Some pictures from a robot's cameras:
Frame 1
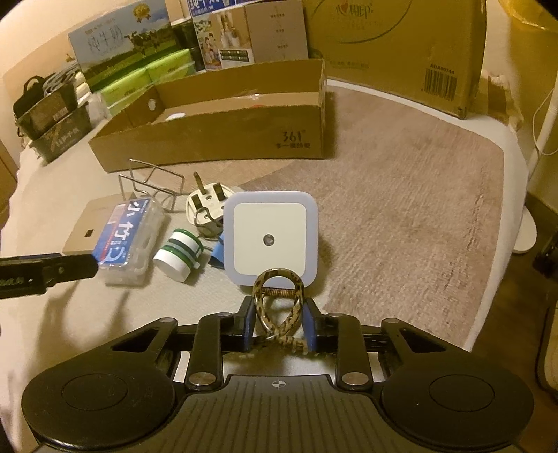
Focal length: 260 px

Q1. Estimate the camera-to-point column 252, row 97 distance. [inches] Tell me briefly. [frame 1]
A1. The camera is 16.5 inches from point column 252, row 97.

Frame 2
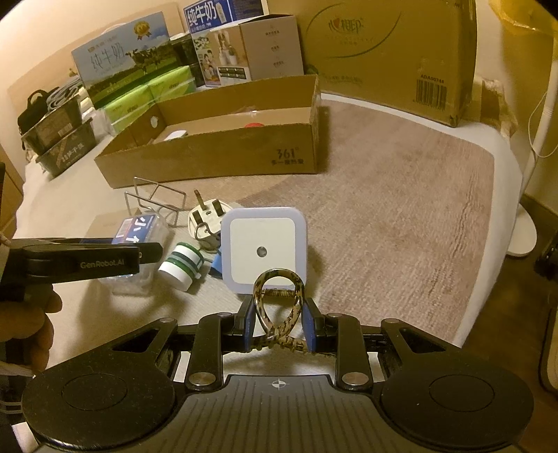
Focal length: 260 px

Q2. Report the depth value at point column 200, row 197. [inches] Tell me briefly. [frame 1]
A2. It's about 9.4 inches away.

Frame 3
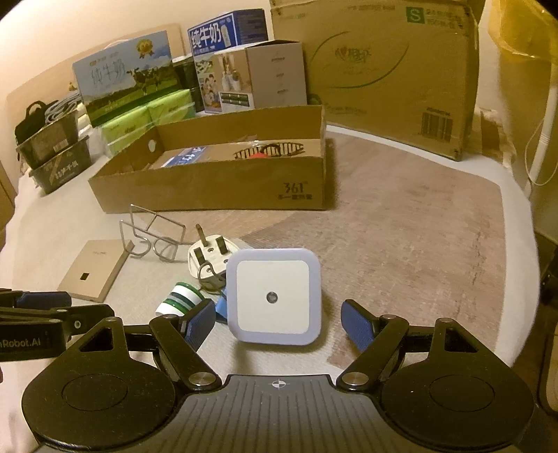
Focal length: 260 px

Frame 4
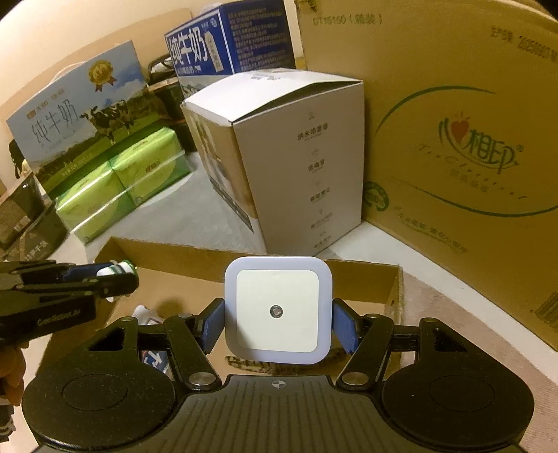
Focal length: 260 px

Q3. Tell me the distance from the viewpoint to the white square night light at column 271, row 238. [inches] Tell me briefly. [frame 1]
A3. Depth: 6.8 inches.

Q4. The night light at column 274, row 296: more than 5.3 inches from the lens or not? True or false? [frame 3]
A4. true

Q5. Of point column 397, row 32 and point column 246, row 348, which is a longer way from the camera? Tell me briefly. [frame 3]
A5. Point column 397, row 32 is the farther one.

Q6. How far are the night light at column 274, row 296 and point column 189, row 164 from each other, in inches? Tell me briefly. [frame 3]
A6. 7.2 inches

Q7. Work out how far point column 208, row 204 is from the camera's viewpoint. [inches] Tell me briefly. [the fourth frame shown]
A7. It's about 15.8 inches away.

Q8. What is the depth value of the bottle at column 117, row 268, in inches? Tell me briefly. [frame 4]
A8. Depth: 7.8 inches.

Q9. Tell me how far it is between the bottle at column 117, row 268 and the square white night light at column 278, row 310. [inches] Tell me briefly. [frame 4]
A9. Looks like 6.2 inches.

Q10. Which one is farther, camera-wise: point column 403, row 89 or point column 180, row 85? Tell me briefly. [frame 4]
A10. It's point column 180, row 85.

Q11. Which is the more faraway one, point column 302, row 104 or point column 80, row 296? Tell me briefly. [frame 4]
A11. I'd go with point column 302, row 104.

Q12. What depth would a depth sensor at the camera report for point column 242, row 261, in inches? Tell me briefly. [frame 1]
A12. It's 7.0 inches away.

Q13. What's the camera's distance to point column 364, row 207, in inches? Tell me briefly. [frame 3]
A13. Point column 364, row 207 sits about 11.3 inches away.

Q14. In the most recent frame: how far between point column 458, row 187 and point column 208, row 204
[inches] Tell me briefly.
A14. ~13.5 inches

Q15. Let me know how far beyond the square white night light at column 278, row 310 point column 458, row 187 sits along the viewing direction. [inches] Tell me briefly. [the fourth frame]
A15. About 2.2 inches further away.

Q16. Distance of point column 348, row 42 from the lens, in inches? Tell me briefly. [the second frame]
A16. That's 13.9 inches.

